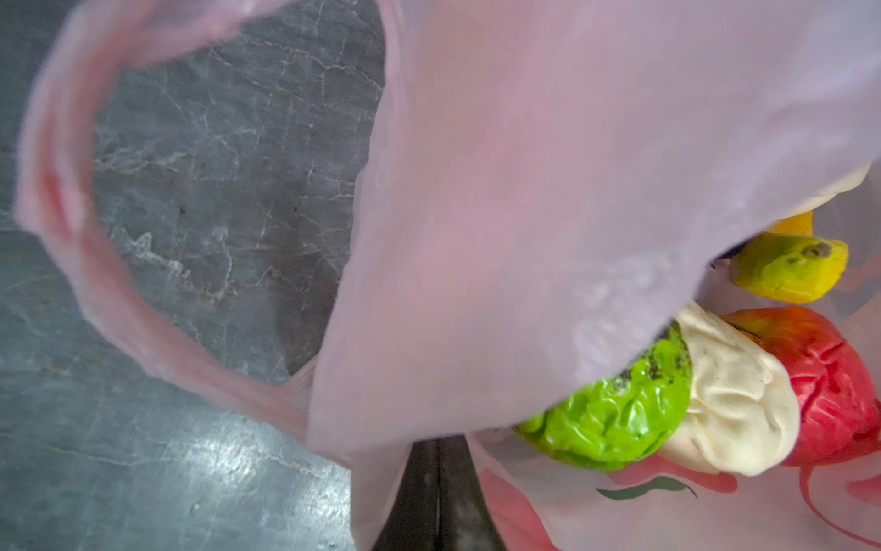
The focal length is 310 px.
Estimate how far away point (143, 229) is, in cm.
11.7
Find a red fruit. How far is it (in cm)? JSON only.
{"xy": [790, 329], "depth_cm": 13.4}
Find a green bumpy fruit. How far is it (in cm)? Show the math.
Pixel: (613, 423)
Opposite edges: (555, 459), (692, 368)
Span in the image = sqrt((692 - 555)^2 + (459 - 368)^2) = 164 px
Physical span ≈ 5.5 cm
Depth = focal length * physical span / span in the image = 310 * 5.5 / 164 = 10.4 cm
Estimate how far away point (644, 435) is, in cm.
10.1
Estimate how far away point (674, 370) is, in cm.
10.3
